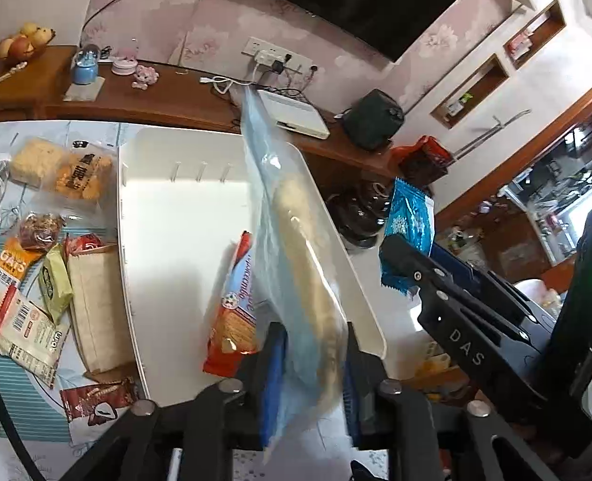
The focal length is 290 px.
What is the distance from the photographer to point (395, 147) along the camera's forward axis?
5.686 ft

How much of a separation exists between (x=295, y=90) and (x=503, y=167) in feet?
4.314

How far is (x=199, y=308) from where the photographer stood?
11.72 inches

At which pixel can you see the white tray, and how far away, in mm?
(177, 231), 332 mm

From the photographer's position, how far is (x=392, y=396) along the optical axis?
6.8 centimetres

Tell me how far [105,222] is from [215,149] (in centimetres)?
16.6

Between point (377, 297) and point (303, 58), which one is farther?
point (377, 297)

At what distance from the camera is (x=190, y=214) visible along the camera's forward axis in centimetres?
35.5

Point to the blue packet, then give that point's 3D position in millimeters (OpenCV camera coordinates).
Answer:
[410,217], at (75, -16, 179)

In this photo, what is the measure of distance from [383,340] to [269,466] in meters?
0.186

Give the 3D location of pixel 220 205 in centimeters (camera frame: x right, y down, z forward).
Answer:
(-10.4, -4.9, 38.7)

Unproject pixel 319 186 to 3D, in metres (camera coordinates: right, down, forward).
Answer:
(0.120, -0.281, 1.477)

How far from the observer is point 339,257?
33.7 centimetres

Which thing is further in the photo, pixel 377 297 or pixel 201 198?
pixel 377 297

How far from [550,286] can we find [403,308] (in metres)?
0.899

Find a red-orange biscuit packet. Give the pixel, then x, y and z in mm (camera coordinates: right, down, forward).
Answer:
(234, 311), at (-61, 70, 275)

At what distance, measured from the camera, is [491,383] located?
0.286 feet

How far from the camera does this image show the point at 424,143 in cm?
153.2

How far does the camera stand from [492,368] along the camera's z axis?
88 millimetres

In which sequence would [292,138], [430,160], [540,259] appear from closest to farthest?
[292,138]
[430,160]
[540,259]
